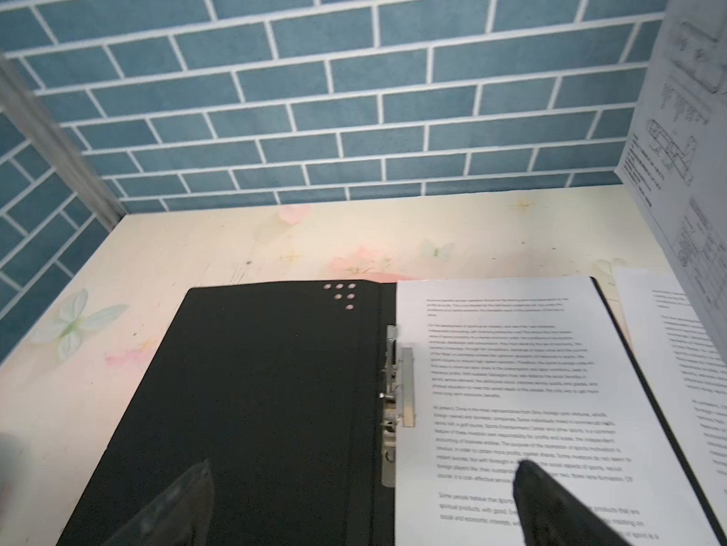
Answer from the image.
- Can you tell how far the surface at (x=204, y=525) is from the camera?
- 8.0 centimetres
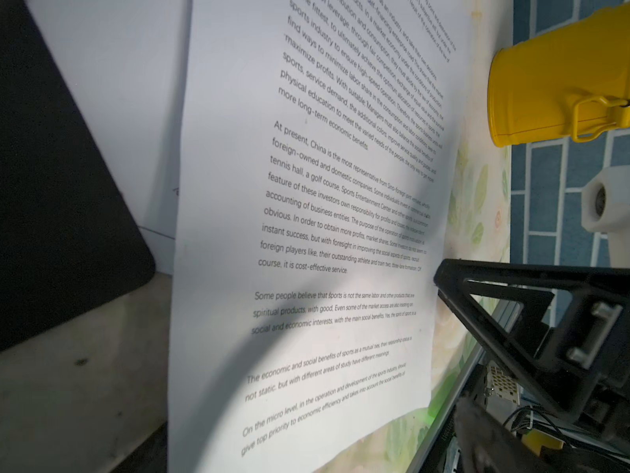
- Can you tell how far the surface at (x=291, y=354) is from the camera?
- 11.7 centimetres
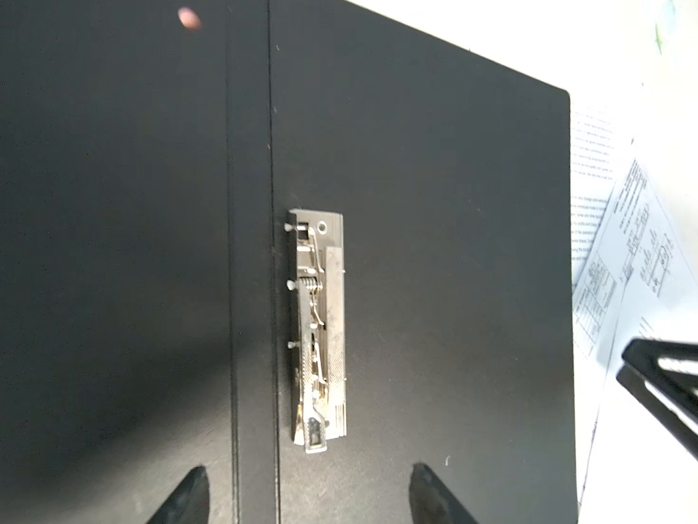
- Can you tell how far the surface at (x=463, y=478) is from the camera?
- 19.0 centimetres
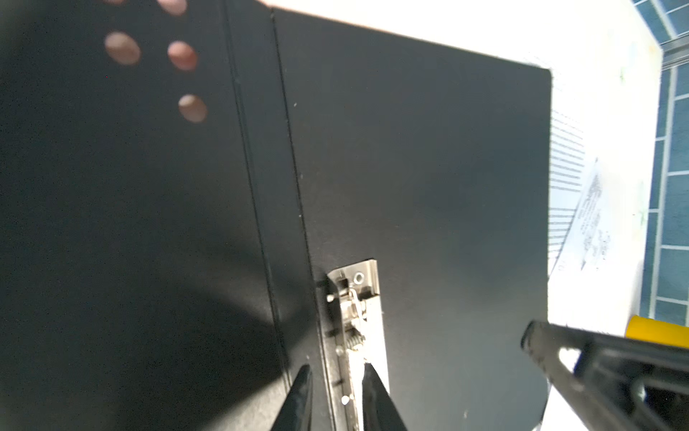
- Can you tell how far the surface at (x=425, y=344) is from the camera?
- 14.6 centimetres
